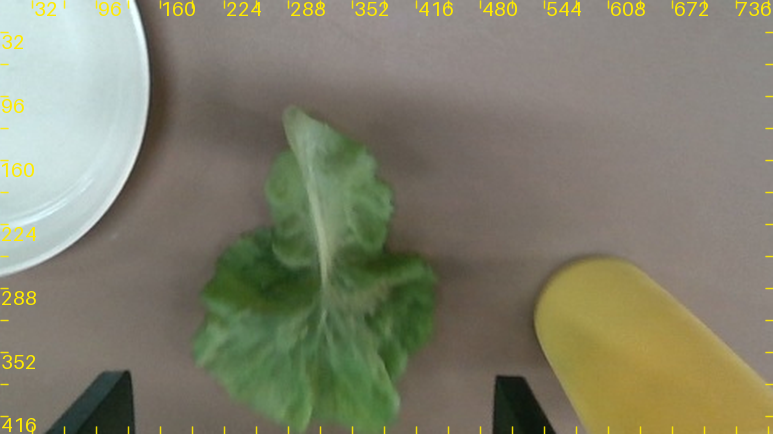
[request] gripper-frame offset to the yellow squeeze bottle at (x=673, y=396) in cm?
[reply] Right 11.7 centimeters / down 2.2 centimeters / forward 3.8 centimeters
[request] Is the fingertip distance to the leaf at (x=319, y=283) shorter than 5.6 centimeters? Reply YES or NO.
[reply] NO
